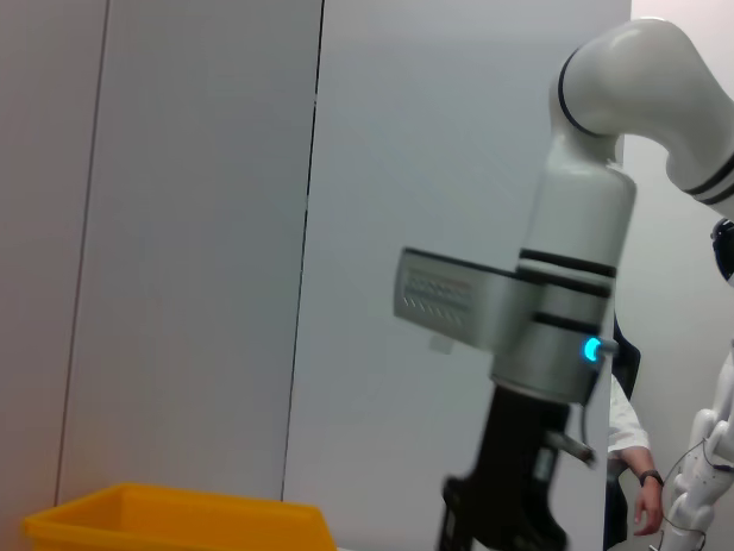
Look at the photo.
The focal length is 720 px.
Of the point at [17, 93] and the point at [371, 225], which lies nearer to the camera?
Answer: point at [17, 93]
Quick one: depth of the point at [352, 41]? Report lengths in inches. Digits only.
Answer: 38.7
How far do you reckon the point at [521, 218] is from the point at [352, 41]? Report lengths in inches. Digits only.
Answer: 13.1
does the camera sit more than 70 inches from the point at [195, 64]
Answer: No.
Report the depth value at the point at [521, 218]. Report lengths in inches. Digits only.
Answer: 35.3
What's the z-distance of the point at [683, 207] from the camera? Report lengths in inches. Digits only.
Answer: 96.4
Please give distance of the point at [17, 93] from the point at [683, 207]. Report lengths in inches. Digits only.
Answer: 91.5
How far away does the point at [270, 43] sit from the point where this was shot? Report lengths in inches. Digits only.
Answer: 34.3
